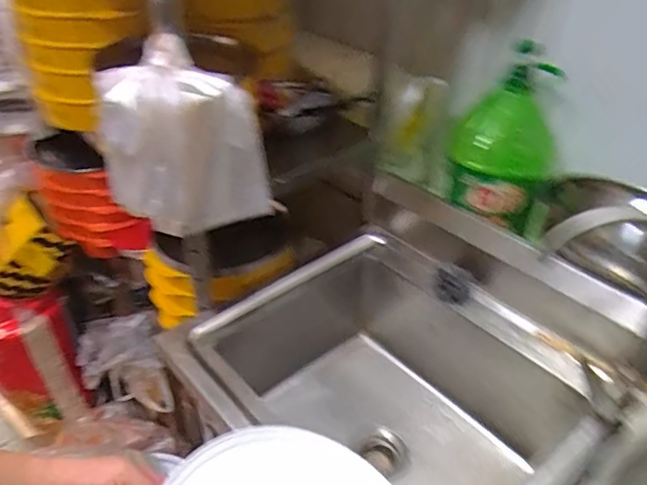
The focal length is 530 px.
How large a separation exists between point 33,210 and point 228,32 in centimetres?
79.7

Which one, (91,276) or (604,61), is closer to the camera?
(604,61)

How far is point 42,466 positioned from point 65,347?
113.9cm

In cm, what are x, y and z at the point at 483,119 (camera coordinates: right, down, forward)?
(30.9, -23.8, 104.8)

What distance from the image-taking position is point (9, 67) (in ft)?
3.920

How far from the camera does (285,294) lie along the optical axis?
42.44 inches

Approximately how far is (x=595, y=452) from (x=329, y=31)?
100.0 centimetres

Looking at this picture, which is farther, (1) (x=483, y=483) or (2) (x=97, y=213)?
(2) (x=97, y=213)

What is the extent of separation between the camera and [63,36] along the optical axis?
1005 mm

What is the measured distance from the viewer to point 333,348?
1245 mm

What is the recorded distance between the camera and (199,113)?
0.699 m

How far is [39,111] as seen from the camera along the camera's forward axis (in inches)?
48.83

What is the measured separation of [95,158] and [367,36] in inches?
27.60

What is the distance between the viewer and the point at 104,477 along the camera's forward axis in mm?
466

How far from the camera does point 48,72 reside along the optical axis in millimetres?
1069

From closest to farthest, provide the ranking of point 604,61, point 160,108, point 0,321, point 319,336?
point 160,108, point 604,61, point 319,336, point 0,321

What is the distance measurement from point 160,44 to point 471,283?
716 millimetres

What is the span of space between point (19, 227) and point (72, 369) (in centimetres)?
44.9

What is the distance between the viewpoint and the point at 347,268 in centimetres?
117.9

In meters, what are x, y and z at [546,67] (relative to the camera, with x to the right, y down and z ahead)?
(0.410, -0.321, 0.999)

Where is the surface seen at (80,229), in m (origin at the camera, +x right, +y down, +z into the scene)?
(-0.671, -0.035, 1.447)

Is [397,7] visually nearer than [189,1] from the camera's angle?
No

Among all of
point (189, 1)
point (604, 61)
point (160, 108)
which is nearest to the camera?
point (160, 108)
